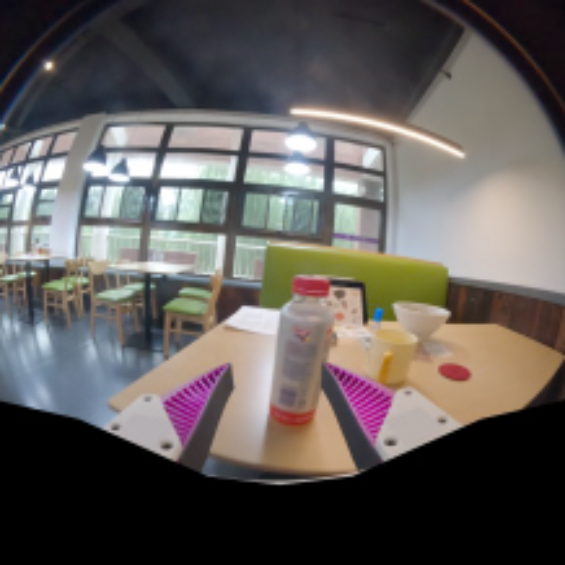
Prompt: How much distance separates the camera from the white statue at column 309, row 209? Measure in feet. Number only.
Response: white statue not found

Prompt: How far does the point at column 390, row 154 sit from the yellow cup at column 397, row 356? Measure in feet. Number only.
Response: 12.4

